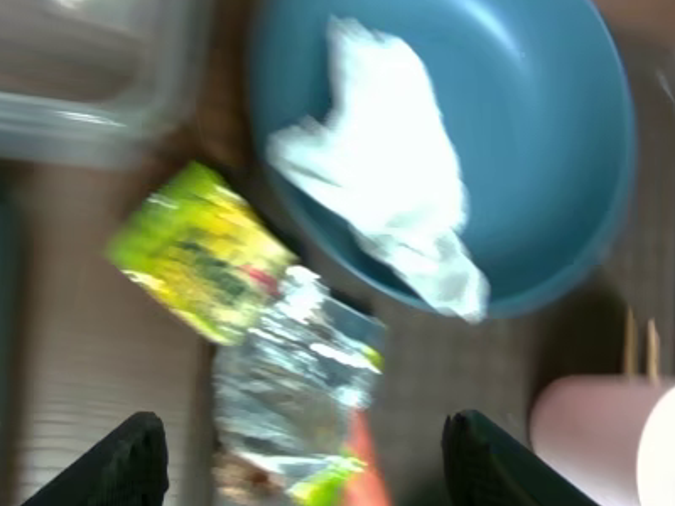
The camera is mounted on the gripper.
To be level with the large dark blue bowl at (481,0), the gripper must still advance 26.2 centimetres.
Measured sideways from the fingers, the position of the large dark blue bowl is 9.7 centimetres to the right.
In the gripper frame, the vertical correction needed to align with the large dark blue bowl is 6.1 centimetres up.
